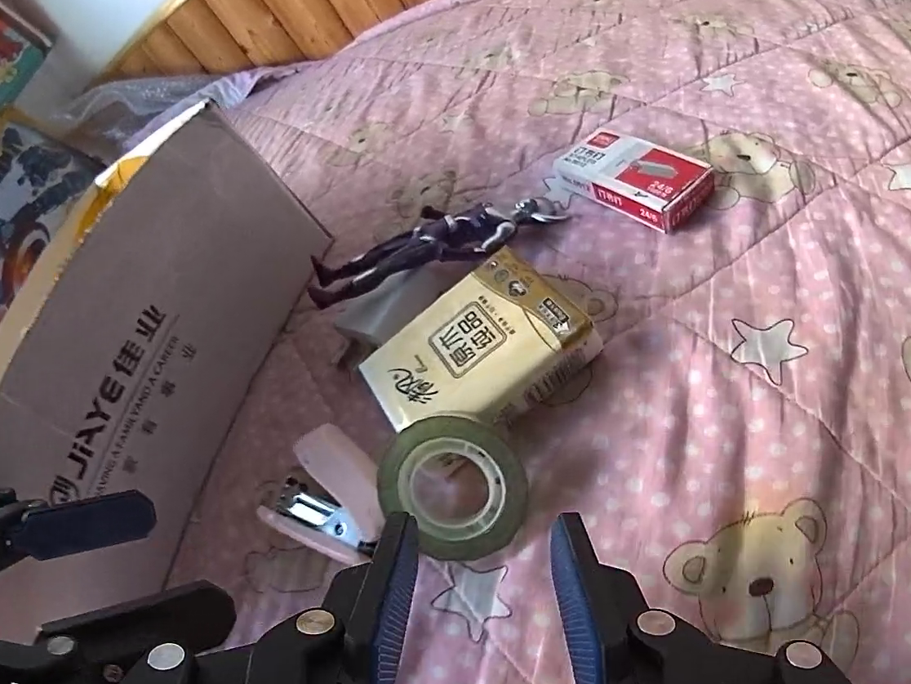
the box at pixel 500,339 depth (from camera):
16.7cm
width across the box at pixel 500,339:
7.3cm
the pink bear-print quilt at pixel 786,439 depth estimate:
13.5cm
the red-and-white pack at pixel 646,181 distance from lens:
18.8cm
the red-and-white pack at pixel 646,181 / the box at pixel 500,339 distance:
9.6cm
